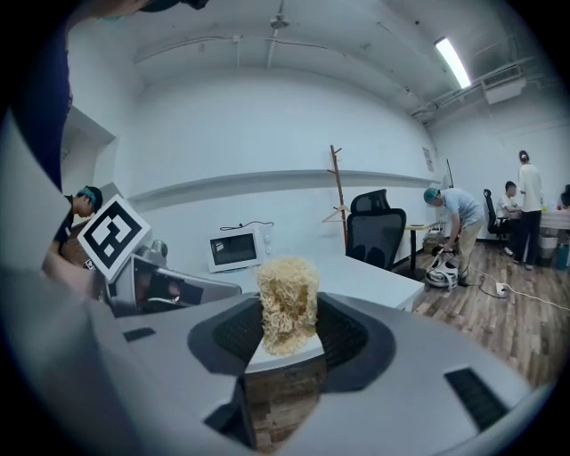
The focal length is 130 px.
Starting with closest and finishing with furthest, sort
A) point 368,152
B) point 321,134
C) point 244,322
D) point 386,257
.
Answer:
1. point 244,322
2. point 386,257
3. point 321,134
4. point 368,152

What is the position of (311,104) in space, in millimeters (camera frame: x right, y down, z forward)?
(255, -1486, 1281)

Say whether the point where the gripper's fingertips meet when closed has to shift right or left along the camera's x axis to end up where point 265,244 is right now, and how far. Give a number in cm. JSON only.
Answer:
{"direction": "left", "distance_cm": 14.1}

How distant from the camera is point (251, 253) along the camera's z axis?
2.633 ft

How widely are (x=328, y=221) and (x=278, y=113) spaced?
4.262 feet

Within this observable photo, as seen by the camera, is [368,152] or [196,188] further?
[368,152]

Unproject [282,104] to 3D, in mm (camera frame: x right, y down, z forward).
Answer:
(-82, -1383, 1201)

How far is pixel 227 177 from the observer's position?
3.739 feet

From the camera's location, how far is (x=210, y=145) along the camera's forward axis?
1045 mm

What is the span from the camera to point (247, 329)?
0.079 meters

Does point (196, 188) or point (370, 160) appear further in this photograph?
point (370, 160)

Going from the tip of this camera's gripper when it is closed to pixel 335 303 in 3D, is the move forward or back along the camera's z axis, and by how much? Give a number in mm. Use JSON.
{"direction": "back", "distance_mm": 23}

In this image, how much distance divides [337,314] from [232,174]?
1.278 m

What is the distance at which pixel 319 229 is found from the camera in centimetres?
144.6

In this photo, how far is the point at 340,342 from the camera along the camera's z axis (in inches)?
2.71

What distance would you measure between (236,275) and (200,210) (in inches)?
33.07

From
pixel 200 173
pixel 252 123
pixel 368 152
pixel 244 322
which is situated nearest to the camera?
pixel 244 322

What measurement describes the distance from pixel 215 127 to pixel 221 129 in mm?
63

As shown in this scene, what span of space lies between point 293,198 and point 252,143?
67.4cm

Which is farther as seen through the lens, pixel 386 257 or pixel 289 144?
pixel 289 144

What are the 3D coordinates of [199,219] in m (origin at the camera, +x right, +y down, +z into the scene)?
(-0.864, -0.078, 1.151)

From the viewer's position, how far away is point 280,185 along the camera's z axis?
1.339 metres

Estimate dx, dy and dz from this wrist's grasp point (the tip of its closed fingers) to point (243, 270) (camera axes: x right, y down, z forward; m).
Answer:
(-0.277, 0.208, 0.672)

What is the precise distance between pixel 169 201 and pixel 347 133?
7.051 ft

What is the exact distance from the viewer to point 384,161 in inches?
60.86

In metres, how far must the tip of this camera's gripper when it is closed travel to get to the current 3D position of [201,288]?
0.084

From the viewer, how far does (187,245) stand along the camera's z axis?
43.94 inches
